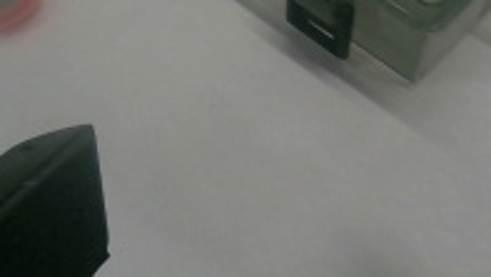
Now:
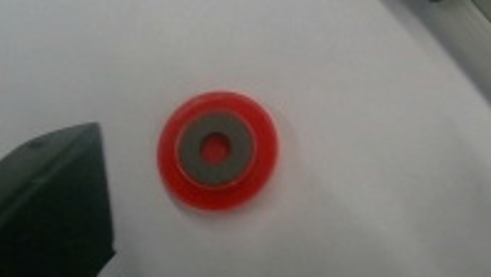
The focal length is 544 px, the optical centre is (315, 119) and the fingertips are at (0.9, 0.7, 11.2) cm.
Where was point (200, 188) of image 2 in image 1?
out of view
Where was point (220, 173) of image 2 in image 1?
[0, 7]
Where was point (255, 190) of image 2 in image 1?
[26, 19]
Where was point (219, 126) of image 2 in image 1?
out of view
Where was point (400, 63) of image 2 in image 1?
out of view
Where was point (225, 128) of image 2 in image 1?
out of view
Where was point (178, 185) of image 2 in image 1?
out of view
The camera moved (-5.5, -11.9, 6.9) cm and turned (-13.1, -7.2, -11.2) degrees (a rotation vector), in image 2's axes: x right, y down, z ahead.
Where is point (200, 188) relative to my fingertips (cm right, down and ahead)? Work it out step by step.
Match in image 1: out of view, so can't triangulate
Depth by eye ≈ 12.6 cm
Right of the camera = (x - centre x) * depth / focal length = (200 - 315) * 12.6 / 544 = -2.7 cm
Down from the camera = (y - centre y) * depth / focal length = (188 - 119) * 12.6 / 544 = 1.6 cm
Offset = (right, down, depth) - fingertips = (-2.7, 1.6, 12.6) - (0.9, 0.7, 11.2) = (-3.6, 0.9, 1.4) cm
If I closed now, would that point be between the fingertips? maybe
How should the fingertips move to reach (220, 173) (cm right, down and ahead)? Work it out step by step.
Match in image 1: (0, 7)
Lens distortion: small
Corrected for the turn = (0, 7) rotated by (13.1, 7.2, 11.2) degrees = (102, -176)
Shift in y = -176 - 173 = -349 px
Pixels from centre = -176 - 119 = -295 px
Depth = (focal length * move down - pixels from centre * move ahead) / shift = (544 * (-11.9) - (-295) * 6.9) / (-349) = (-6473.6 - (-2035.5)) / (-349) = -4438.1 / (-349) = 12.7 cm
Right of the camera = (x - centre x) * depth / focal length = (220 - 315) * 12.7 / 544 = -2.2 cm
Down from the camera = (y - centre y) * depth / focal length = (173 - 119) * 12.7 / 544 = 1.3 cm
Offset = (right, down, depth) - fingertips = (-2.2, 1.3, 12.7) - (0.9, 0.7, 11.2) = (-3.1, 0.6, 1.5) cm
If I closed now, would that point be between the fingertips? maybe
